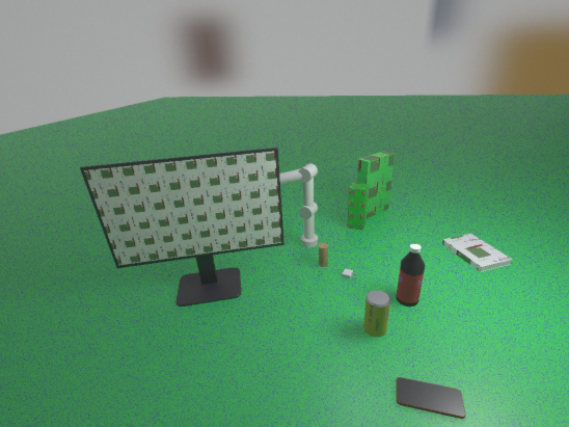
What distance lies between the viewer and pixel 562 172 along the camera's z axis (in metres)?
1.902

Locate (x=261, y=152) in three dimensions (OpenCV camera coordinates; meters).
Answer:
(-0.070, -0.182, 0.965)

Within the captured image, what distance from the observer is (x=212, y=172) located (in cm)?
96.8

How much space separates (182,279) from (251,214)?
383 millimetres

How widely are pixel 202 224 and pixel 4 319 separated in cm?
73.1

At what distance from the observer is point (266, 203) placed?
3.414 feet

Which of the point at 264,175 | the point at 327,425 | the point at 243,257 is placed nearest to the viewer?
the point at 327,425

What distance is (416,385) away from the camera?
2.508 ft

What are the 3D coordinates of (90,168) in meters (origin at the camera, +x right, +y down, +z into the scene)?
(-0.538, -0.124, 0.905)

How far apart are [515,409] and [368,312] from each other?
0.374 metres

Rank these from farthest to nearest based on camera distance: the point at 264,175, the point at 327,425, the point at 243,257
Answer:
1. the point at 243,257
2. the point at 264,175
3. the point at 327,425

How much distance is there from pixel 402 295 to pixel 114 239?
0.914m

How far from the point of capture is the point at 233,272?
1203mm

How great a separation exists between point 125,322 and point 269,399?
542 mm

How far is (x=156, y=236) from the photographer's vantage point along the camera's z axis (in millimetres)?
1027

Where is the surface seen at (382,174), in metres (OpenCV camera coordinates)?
(0.450, -0.181, 1.489)

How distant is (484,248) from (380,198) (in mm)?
486

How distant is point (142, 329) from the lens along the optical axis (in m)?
0.987

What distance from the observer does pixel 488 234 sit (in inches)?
53.41

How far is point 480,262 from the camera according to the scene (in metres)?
1.154

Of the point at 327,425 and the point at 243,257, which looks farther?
the point at 243,257
